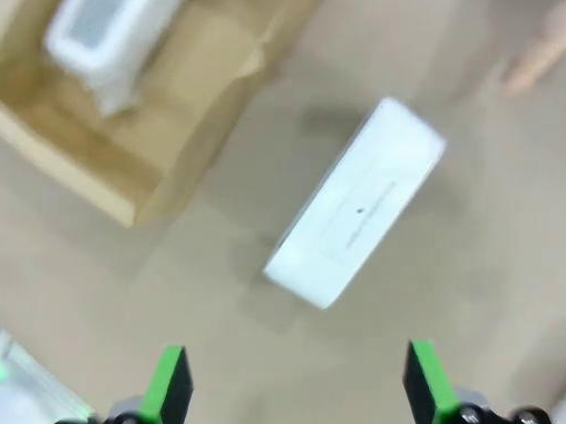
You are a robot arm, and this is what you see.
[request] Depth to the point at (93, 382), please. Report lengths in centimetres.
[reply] 35.3 centimetres
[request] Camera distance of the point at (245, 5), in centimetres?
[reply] 30.2 centimetres
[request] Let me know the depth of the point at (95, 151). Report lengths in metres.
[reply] 0.317 metres
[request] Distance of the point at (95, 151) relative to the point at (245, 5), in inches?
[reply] 6.8 inches
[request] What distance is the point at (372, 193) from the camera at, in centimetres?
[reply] 23.5 centimetres
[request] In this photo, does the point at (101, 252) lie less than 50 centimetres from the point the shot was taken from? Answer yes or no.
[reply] yes
